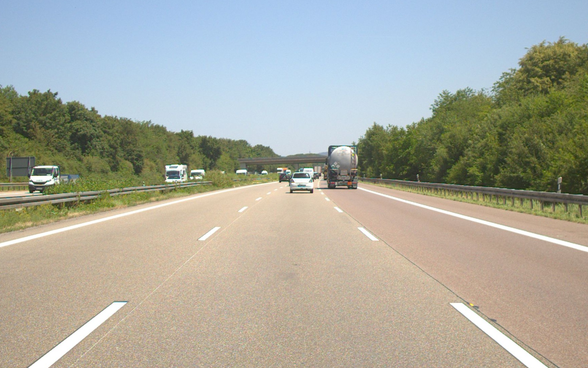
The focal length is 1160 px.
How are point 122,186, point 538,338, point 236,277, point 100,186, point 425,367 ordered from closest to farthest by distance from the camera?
point 425,367 → point 538,338 → point 236,277 → point 100,186 → point 122,186

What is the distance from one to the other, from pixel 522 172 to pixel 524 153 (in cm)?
123

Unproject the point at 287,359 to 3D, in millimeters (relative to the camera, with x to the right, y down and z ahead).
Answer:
(-49, 1410, 9407)

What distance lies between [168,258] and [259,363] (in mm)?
10441

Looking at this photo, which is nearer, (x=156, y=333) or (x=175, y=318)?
(x=156, y=333)

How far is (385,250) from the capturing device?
71.8 ft

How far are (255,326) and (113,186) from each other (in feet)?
130

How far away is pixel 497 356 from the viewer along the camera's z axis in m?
9.47

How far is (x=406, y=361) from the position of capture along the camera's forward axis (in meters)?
9.20

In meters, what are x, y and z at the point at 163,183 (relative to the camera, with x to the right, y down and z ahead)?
(-7.54, -0.01, 67.19)

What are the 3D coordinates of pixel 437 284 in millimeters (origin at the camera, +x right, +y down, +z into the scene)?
(1901, 1323, 15388)

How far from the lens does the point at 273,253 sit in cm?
2078

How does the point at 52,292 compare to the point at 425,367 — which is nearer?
the point at 425,367

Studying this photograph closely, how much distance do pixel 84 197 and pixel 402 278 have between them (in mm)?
29066

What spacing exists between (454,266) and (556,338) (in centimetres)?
774

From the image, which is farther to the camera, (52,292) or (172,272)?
(172,272)

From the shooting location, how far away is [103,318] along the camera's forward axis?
11.7 m

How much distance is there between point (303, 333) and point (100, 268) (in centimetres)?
737

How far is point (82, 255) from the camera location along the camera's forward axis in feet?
66.4

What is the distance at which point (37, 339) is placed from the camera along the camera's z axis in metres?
10.3

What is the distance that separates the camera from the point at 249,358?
9341 millimetres

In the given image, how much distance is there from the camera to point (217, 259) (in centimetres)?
1932

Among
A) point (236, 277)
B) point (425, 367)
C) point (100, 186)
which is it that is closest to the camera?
point (425, 367)
